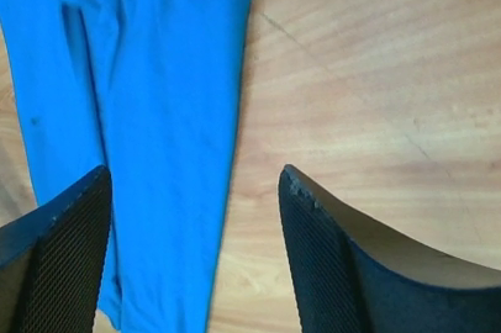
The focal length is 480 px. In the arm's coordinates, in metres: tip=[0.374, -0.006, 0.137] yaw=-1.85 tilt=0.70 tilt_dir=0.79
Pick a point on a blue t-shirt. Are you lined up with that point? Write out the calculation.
Blue t-shirt: pixel (130, 1)
Where the gripper would land if lowered vertically: (346, 46)
Gap right in the image ≈ -0.138 m
Gap up in the image ≈ -0.002 m
Image right, in the arm's axes = (cos(yaw), sin(yaw)) = (cos(-1.85), sin(-1.85)) = (-0.276, -0.961)
Image up, in the arm's axes = (-sin(yaw), cos(yaw)) = (0.961, -0.276)
Move = gap right * image right + gap up * image up = -0.138 * (-0.276, -0.961) + (-0.002) * (0.961, -0.276) = (0.036, 0.133) m
Goal = tip + move = (0.374, -0.006) + (0.036, 0.133) = (0.410, 0.127) m
Distance to move = sqrt(0.036^2 + 0.133^2) = 0.138 m
Lined up (within 0.02 m)? 0.138 >= 0.02, so no
